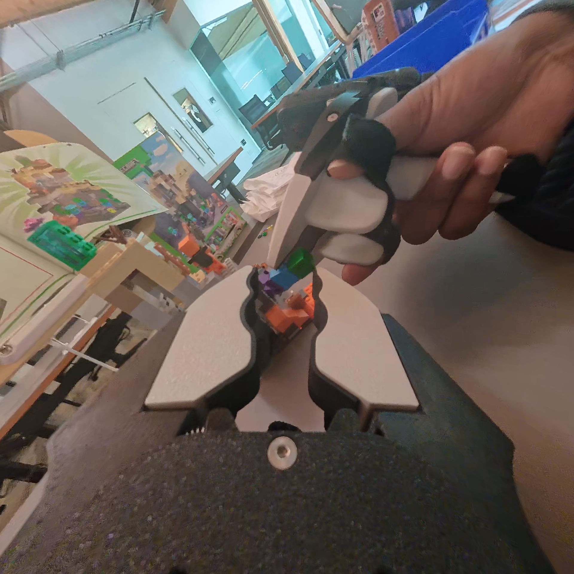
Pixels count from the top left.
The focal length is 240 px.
point (214, 178) distance to camera - 1915 millimetres
point (480, 570) distance to camera - 36 millimetres
point (206, 334) distance to camera - 82 millimetres
